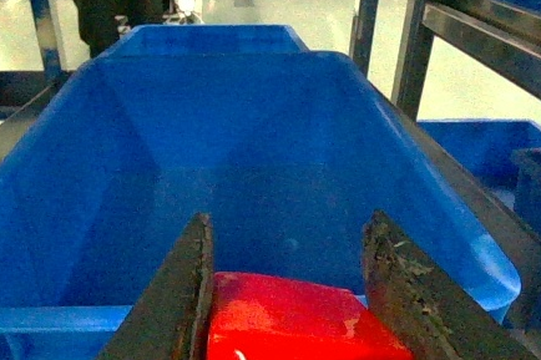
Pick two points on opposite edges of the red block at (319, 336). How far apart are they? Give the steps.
Physical span ≈ 3.0 cm
Edge pixels: (208, 336), (395, 336)
Span in pixels = 395 - 208 = 187 px
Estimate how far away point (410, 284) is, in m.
0.07
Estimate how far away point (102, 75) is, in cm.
63.1
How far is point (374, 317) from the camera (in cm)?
8.5
